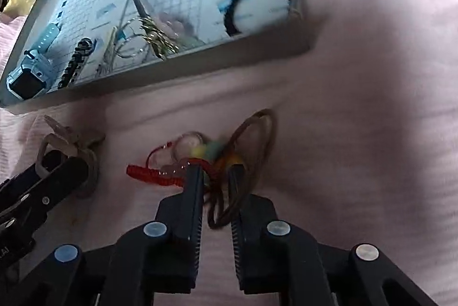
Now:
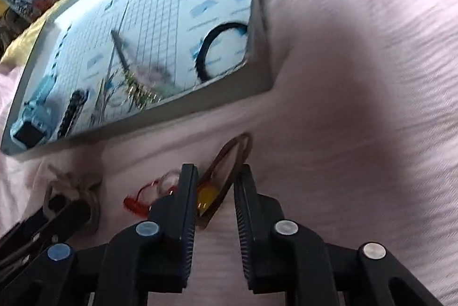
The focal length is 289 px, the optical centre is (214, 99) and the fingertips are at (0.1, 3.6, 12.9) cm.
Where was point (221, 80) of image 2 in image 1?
[252, 36]
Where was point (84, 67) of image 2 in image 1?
[93, 16]
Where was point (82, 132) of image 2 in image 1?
[87, 83]
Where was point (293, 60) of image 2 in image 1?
[332, 24]
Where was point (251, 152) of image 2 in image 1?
[278, 127]
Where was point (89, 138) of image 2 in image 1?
[93, 91]
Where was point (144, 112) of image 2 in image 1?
[161, 64]
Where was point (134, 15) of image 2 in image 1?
out of view
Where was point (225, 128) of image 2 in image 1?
[253, 90]
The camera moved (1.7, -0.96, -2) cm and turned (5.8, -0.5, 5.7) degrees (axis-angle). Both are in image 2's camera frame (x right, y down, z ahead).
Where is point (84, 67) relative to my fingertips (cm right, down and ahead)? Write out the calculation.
In image 1: (93, 16)
Lens distortion: too large to triangulate
Depth by eye ≈ 31.9 cm
Right of the camera ≈ -15.6 cm
Down from the camera ≈ -3.9 cm
From the fingertips = (right, down, depth) - fingertips = (-15.6, -3.9, 31.9) - (0.1, 3.6, 12.9) = (-15.7, -7.5, 19.0) cm
Would the fingertips close on that exact spot? no
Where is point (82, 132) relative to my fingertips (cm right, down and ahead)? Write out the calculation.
In image 1: (87, 83)
Lens distortion: too large to triangulate
Depth by eye ≈ 21.8 cm
Right of the camera ≈ -10.8 cm
Down from the camera ≈ 2.7 cm
From the fingertips = (right, down, depth) - fingertips = (-10.8, 2.7, 21.8) - (0.1, 3.6, 12.9) = (-10.9, -0.9, 8.9) cm
Would the fingertips close on that exact spot? no
